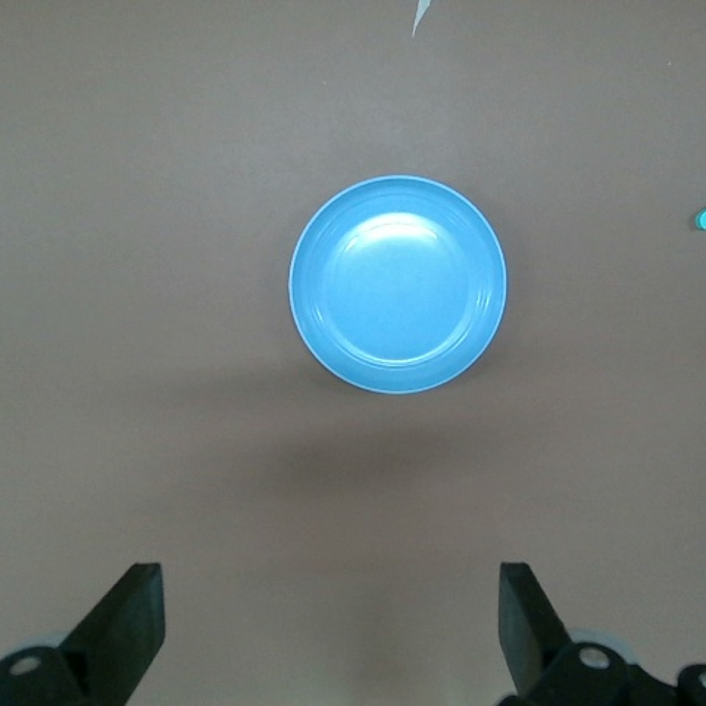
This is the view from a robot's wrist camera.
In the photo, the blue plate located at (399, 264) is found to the right of the gripper.
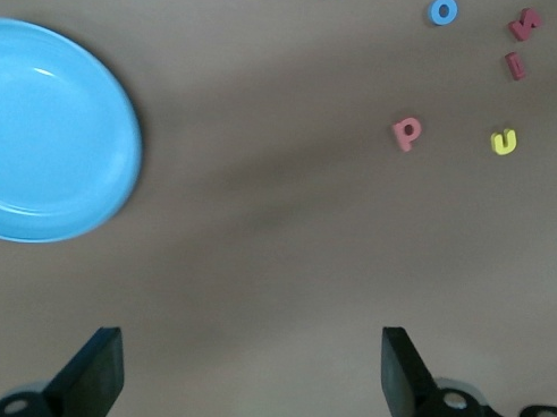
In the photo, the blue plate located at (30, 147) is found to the left of the gripper.
